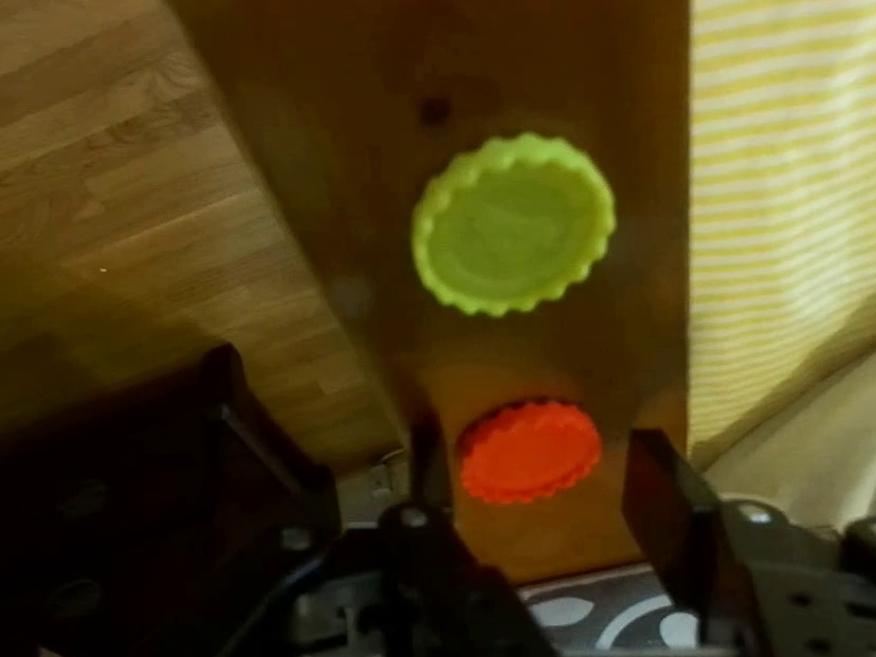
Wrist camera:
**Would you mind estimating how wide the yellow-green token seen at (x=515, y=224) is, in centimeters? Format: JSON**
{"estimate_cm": 3.2}

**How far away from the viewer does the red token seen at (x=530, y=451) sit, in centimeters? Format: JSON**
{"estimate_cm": 17.0}

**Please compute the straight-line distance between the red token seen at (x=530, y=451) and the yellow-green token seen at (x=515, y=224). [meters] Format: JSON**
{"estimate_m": 0.062}

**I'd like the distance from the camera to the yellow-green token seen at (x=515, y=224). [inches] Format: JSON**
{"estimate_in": 4.9}

